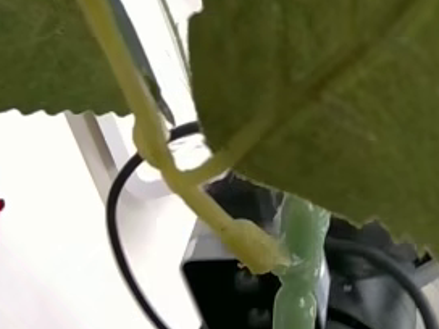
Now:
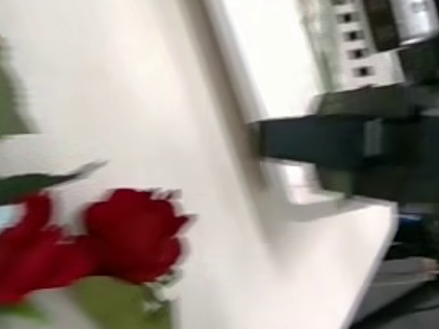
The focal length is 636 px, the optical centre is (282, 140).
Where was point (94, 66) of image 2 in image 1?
out of view
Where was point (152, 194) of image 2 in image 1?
out of view
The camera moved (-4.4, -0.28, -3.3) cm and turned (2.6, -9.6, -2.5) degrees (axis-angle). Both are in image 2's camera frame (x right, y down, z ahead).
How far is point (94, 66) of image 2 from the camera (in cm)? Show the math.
Same point in image 1: out of view, so can't triangulate
Depth by eye: about 48.8 cm
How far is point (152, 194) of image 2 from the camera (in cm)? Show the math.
Same point in image 1: out of view, so can't triangulate
Depth by eye: about 44.1 cm
